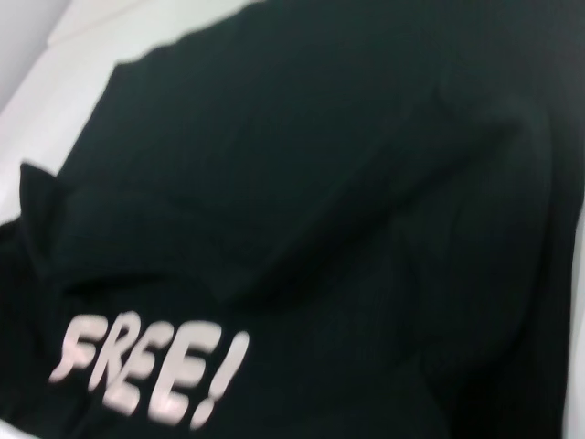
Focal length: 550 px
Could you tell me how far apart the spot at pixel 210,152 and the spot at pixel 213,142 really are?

around 1.1 centimetres

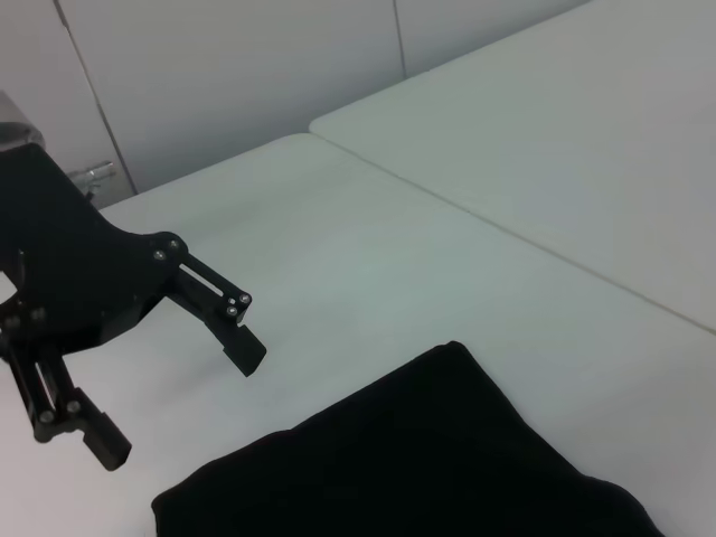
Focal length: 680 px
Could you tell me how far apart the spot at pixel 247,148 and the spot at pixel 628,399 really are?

around 60.5 centimetres

